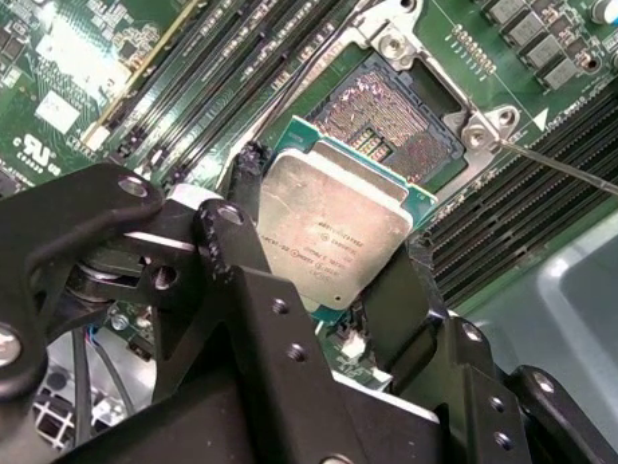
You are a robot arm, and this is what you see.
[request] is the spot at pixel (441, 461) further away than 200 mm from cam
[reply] No.
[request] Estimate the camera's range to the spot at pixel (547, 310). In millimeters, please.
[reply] 214 mm.
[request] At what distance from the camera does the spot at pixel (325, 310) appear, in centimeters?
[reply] 15.7 cm.
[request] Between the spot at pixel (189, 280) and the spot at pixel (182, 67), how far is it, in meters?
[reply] 0.105 m.
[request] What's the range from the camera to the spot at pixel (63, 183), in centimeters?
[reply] 9.6 cm.
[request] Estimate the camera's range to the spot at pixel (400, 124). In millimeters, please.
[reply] 198 mm.
